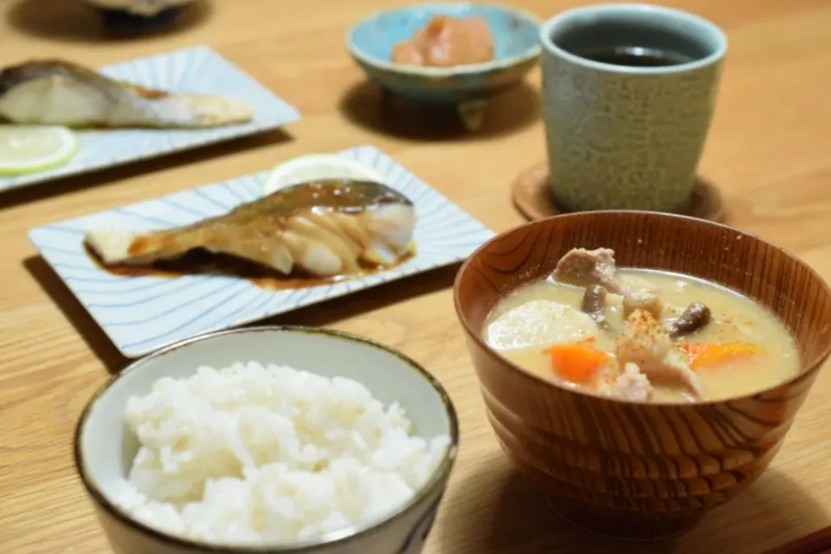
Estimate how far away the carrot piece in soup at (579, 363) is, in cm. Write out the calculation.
Edge pixels: (548, 349), (603, 365)
True size ≈ 2.2 cm
Size in pixels = √((603 − 548)² + (365 − 349)²) = 57 px
Focal length ≈ 1600 px
Distance from the camera = focal length × true size ÷ size in pixels = 1600 × 2.2 ÷ 57 = 61.8 cm
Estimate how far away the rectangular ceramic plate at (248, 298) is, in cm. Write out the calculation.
Edge pixels: (75, 295), (453, 202)
True size ≈ 18.5 cm
Size in pixels = √((453 − 75)² + (295 − 202)²) = 389 px
Distance from the camera = focal length × true size ÷ size in pixels = 1600 × 18.5 ÷ 389 = 76.1 cm
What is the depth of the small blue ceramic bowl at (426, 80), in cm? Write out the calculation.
Edge pixels: (345, 44), (540, 44)
True size ≈ 11.9 cm
Size in pixels = 540 − 345 = 195 px
Distance from the camera = focal length × true size ÷ size in pixels = 1600 × 11.9 ÷ 195 = 97.6 cm
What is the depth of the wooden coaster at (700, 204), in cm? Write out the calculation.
Edge pixels: (511, 191), (721, 193)
True size ≈ 11.2 cm
Size in pixels = √((721 − 511)² + (193 − 191)²) = 210 px
Distance from the camera = focal length × true size ÷ size in pixels = 1600 × 11.2 ÷ 210 = 85.3 cm
